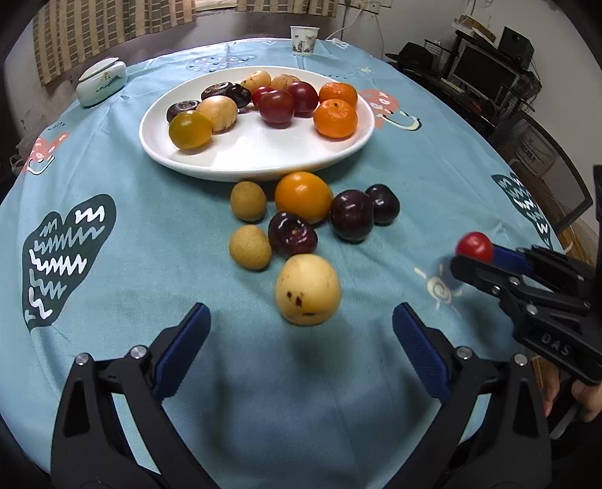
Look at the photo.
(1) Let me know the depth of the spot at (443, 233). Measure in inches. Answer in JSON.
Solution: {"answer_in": 7.1}
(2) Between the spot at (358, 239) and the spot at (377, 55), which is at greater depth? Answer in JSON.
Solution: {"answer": "spot at (377, 55)"}
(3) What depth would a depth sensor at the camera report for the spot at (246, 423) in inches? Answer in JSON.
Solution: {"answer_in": 3.6}
